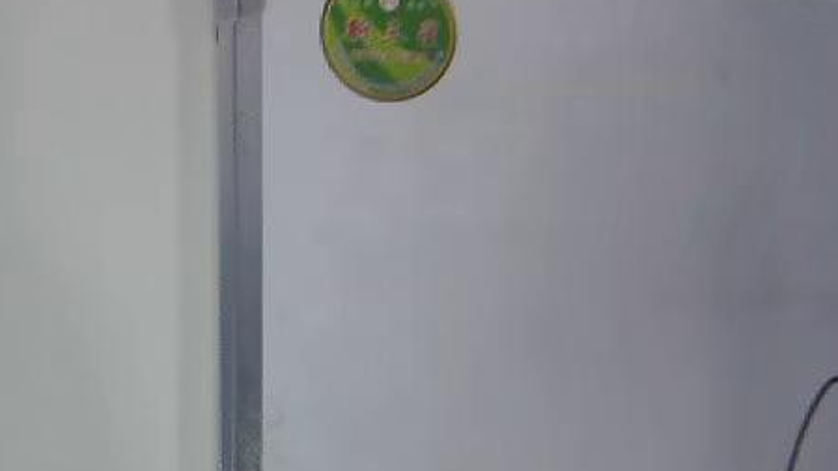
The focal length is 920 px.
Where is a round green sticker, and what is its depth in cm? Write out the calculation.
Position in the image: (387, 28)
Endpoints: (321, 31), (456, 31)
Span in the image = 456 − 321 = 135 px
True span ≈ 5.4 cm
Distance from the camera = focal length × true span / span in the image = 920 × 5.4 / 135 = 36.8 cm
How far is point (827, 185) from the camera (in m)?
0.385
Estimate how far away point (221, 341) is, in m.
0.358
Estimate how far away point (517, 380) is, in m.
0.368
